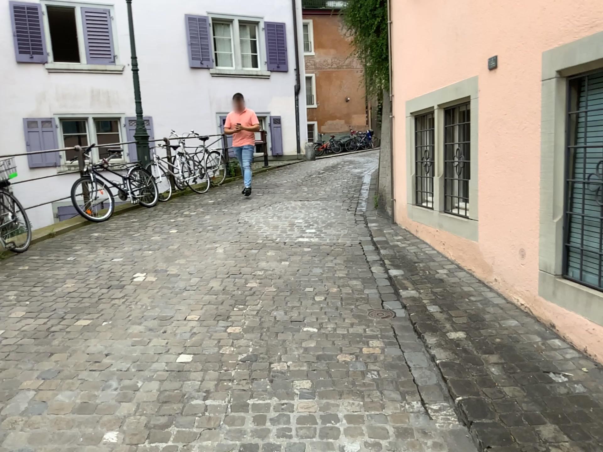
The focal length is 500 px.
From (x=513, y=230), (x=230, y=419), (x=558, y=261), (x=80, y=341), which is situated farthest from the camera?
(x=513, y=230)

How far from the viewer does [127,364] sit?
273cm

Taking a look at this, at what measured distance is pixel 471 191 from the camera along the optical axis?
12.7ft

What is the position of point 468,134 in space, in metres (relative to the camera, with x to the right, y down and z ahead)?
(1.37, -0.73, 3.98)

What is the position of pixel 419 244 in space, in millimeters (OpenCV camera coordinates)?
(1213, 184, 4938)

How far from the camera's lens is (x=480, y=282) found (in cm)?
372

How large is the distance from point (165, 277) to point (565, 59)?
3.26m

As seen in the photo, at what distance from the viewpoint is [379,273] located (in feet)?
13.7

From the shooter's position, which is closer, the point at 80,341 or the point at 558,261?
the point at 558,261

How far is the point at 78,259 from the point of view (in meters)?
4.83

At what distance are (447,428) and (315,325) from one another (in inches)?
48.0

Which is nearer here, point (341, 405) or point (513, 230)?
point (341, 405)

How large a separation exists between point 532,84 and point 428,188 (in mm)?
2023

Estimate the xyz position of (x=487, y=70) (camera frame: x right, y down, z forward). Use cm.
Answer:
(133, -108, 347)

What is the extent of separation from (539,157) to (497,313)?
99 cm

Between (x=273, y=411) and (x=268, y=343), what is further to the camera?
(x=268, y=343)

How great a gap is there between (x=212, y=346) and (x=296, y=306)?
31.3 inches

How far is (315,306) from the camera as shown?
11.6 ft

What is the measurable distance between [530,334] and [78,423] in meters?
2.40

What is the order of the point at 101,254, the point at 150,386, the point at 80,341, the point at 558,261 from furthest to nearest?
the point at 101,254, the point at 80,341, the point at 558,261, the point at 150,386

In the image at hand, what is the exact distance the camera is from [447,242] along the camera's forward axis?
4.36 meters

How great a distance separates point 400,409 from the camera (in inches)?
91.3

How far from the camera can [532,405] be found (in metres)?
2.22
